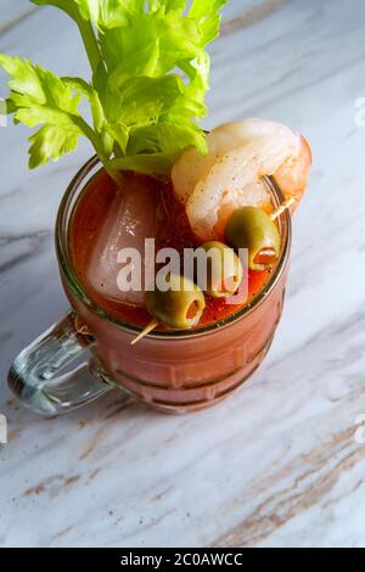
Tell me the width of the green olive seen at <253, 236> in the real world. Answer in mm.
Maybe 16 mm.
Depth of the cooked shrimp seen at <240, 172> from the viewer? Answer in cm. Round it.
I'd say 48 cm.
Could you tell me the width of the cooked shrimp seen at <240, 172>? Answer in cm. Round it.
It's about 3 cm across.
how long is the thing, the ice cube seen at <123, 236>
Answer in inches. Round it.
It measures roughly 2 in.
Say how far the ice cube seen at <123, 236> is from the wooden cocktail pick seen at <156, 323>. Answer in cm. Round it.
Close to 4 cm.
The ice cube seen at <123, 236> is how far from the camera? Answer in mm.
It's 491 mm away.
